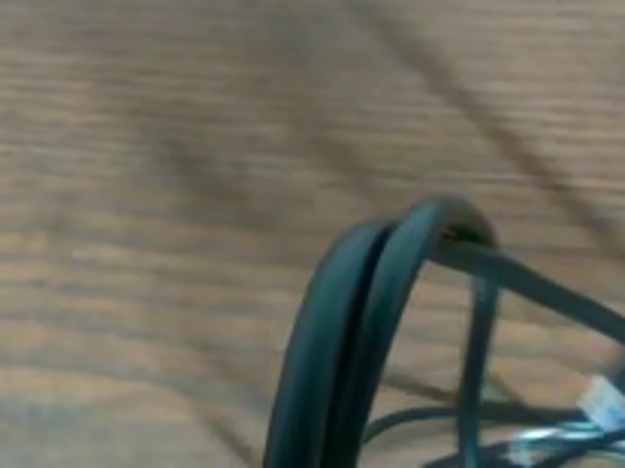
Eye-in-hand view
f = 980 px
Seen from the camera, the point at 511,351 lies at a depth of 0.372 m.
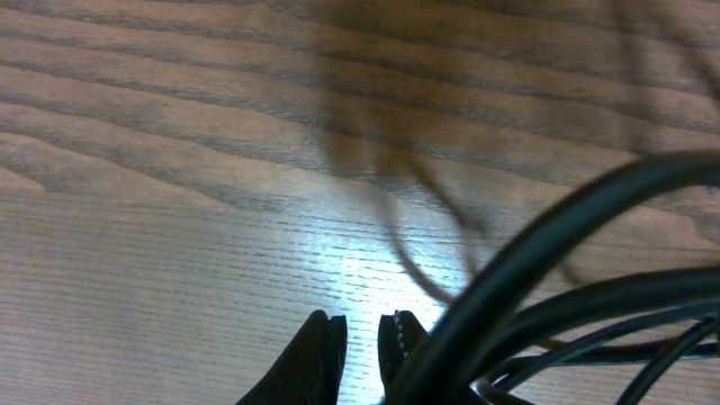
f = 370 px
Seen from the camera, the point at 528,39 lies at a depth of 0.111 m.
